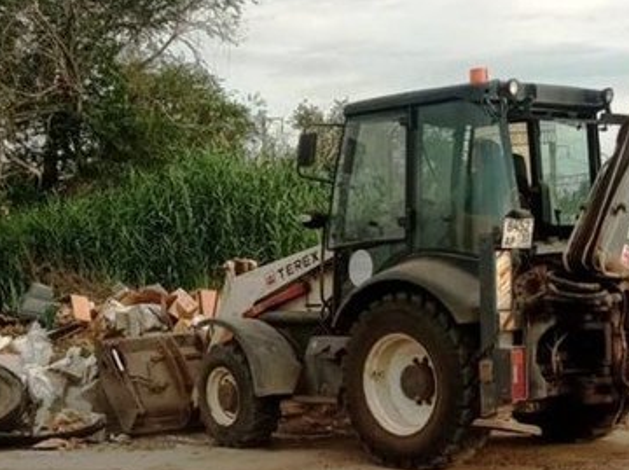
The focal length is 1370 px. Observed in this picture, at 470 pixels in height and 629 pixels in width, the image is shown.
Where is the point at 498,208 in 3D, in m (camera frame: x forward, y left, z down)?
(9.20, -1.24, -0.18)

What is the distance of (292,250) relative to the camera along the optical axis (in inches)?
786

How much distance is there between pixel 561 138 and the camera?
9964 millimetres

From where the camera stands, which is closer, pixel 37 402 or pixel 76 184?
pixel 37 402

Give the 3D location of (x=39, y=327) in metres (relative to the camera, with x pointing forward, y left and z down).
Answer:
(16.44, 3.24, 1.09)

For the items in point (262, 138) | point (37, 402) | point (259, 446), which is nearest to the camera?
point (259, 446)

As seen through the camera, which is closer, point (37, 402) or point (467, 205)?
point (467, 205)

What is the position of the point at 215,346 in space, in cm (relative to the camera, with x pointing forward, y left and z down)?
(1126, 80, 91)

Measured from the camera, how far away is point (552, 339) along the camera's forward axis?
9.11 m

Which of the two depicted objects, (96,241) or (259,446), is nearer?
(259,446)

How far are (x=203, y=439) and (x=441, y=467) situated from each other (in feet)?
10.5

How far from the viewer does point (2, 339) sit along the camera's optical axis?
15.6m

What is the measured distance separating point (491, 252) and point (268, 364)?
258cm

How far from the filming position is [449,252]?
9.40 meters

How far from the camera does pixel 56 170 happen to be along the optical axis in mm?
29445

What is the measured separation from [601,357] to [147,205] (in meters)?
13.1

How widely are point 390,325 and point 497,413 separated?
3.32ft

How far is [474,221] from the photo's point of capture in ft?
30.4

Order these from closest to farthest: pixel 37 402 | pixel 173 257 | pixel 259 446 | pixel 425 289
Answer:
1. pixel 425 289
2. pixel 259 446
3. pixel 37 402
4. pixel 173 257

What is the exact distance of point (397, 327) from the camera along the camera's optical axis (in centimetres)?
934

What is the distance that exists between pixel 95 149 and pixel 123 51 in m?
2.17

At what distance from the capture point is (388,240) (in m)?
9.91

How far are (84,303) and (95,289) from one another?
3999 millimetres
